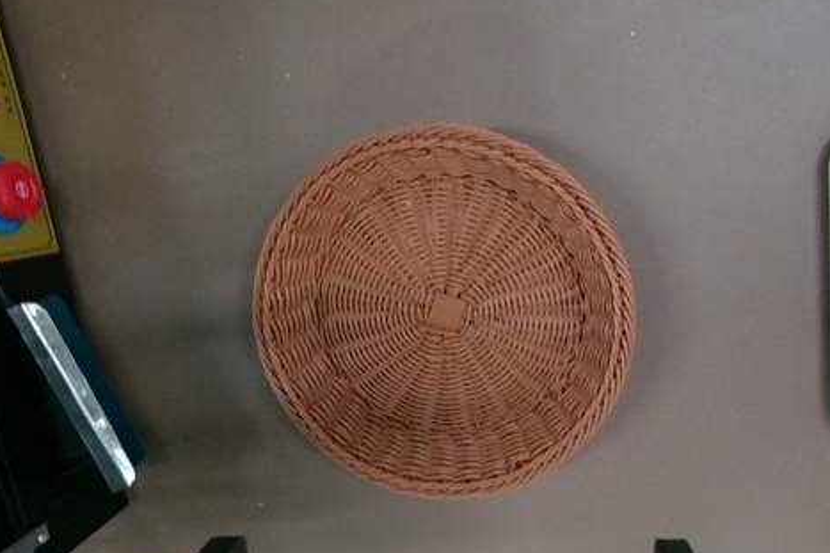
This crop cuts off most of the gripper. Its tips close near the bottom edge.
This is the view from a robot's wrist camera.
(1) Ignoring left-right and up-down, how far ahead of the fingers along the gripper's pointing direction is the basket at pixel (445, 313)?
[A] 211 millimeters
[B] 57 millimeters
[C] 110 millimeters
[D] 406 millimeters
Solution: [D] 406 millimeters
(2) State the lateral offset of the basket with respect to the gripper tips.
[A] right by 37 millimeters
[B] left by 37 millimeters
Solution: [B] left by 37 millimeters
